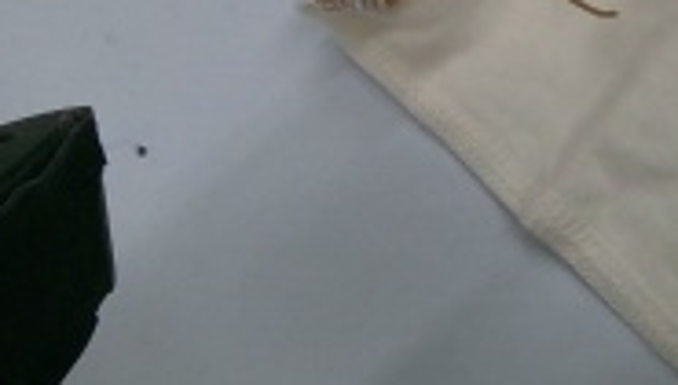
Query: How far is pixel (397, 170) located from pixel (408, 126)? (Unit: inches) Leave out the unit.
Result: 0.4
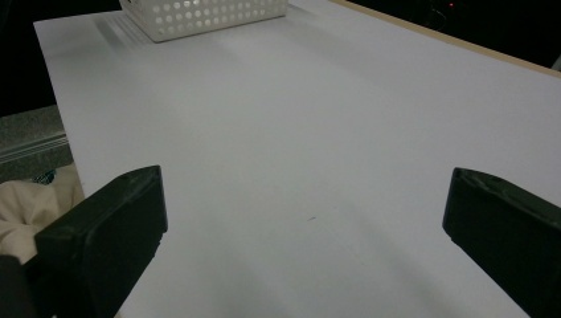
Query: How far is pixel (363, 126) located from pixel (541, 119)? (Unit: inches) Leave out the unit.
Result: 7.5
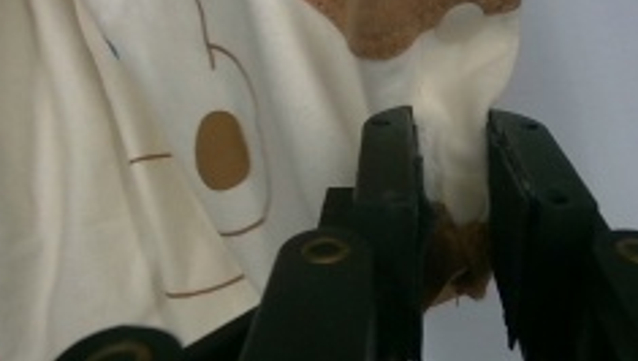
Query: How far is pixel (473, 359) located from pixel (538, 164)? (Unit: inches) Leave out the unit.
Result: 6.9
